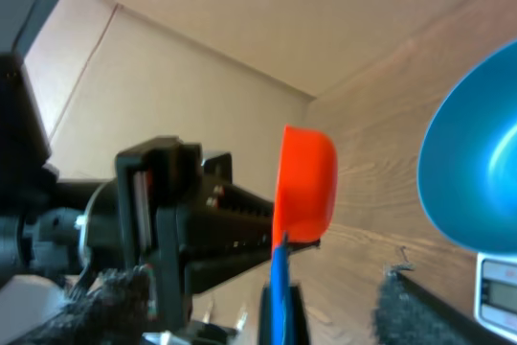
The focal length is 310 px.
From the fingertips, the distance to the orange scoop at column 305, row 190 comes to 5.4 centimeters.
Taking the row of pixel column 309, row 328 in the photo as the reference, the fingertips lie above it.
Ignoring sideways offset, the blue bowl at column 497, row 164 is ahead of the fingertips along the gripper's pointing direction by 19.6 centimeters.
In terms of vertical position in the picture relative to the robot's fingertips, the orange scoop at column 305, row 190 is further up.
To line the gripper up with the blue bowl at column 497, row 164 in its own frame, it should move 21.3 centimeters to the right and 4.3 centimeters down.
